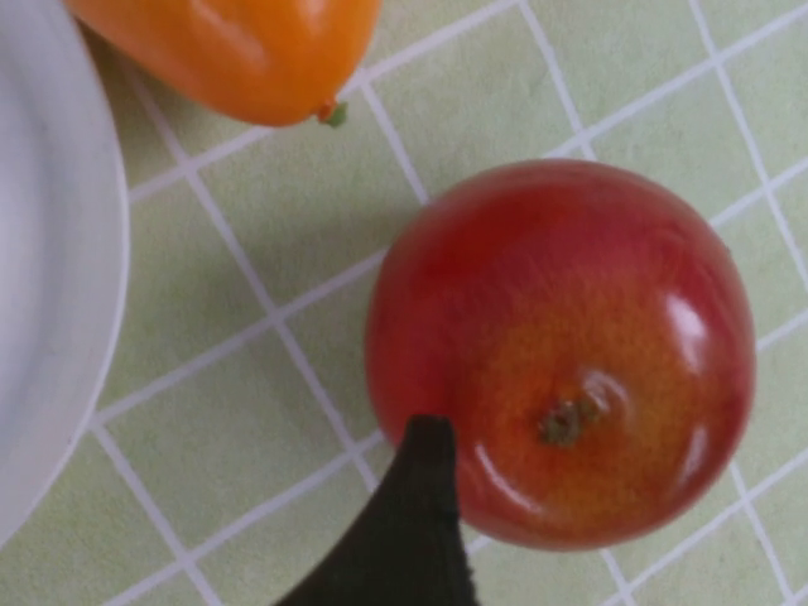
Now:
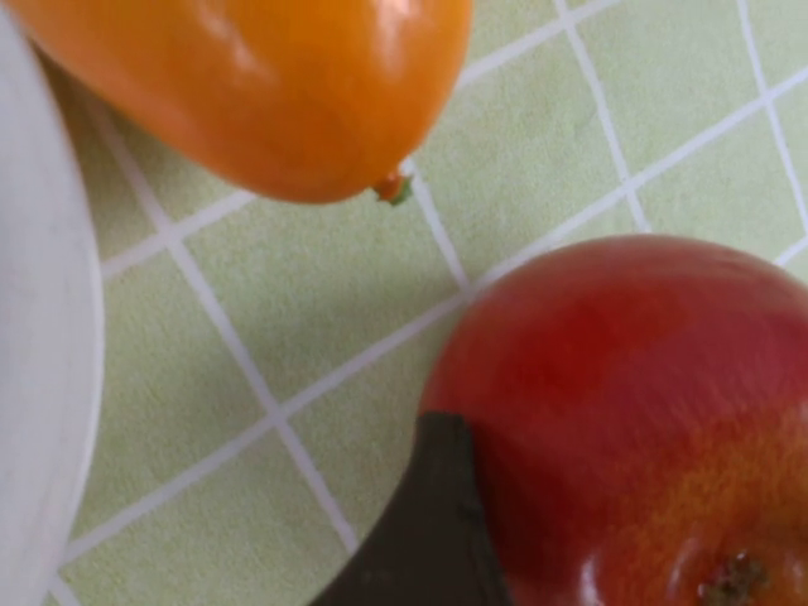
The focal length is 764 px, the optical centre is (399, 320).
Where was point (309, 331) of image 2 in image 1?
[301, 249]
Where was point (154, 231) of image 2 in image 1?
[175, 164]
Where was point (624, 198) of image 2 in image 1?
[578, 148]
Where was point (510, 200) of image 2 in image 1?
[473, 146]
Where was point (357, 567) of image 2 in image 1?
on the gripper
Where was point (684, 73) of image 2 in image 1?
[633, 39]
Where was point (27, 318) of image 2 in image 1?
[79, 222]
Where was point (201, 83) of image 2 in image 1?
[176, 24]
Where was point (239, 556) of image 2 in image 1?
[244, 426]
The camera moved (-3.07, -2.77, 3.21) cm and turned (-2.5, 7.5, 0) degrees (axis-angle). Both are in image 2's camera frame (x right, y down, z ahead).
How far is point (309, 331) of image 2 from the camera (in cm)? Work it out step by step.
Same point in image 1: (301, 249)
Lens distortion: small
With the camera's turn undone = (301, 249) rotated by (2.5, -7.5, 0) degrees = (196, 213)
Disparity in y = 213 - 331 = -118 px
Pixels from centre = 213 - 320 = -107 px
Depth = (focal length * move down - pixels from centre * move ahead) / disparity = (764 * (-2.77) - (-107) * 3.21) / (-118) = (-2116.28 - (-343.47)) / (-118) = -1772.81 / (-118) = 15.0 cm
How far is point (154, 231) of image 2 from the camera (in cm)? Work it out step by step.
Same point in image 1: (175, 164)
Lens distortion: small
With the camera's turn undone = (175, 164) rotated by (2.5, -7.5, 0) degrees = (58, 120)
Disparity in y = 120 - 231 = -111 px
Pixels from centre = 120 - 320 = -200 px
Depth = (focal length * move down - pixels from centre * move ahead) / disparity = (764 * (-2.77) - (-200) * 3.21) / (-111) = (-2116.28 - (-642)) / (-111) = -1474.28 / (-111) = 13.3 cm
